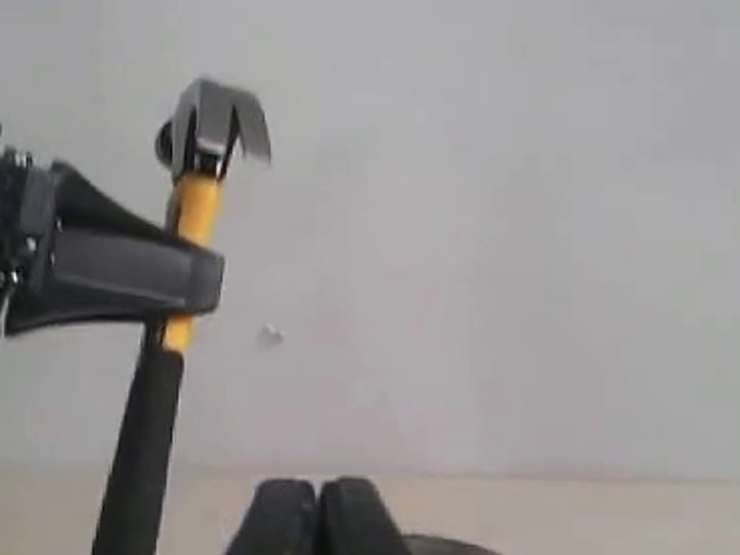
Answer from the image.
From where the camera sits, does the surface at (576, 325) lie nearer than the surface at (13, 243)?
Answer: No.
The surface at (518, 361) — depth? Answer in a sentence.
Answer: That's 28.6 inches.
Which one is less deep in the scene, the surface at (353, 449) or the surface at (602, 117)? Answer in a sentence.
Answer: It looks like the surface at (602, 117) is nearer.
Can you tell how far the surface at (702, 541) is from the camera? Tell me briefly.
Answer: 24.9 inches or so.
